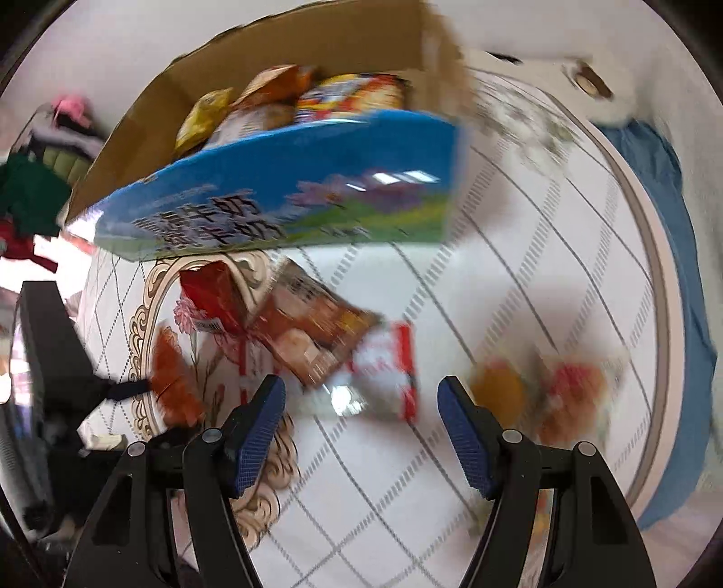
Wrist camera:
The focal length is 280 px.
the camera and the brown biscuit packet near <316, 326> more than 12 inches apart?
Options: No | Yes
No
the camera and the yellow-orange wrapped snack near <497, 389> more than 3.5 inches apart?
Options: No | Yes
Yes
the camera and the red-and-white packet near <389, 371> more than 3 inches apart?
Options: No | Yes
Yes
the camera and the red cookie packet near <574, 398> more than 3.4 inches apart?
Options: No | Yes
Yes
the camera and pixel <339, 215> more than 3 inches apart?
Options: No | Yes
Yes
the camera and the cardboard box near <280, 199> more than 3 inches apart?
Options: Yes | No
Yes
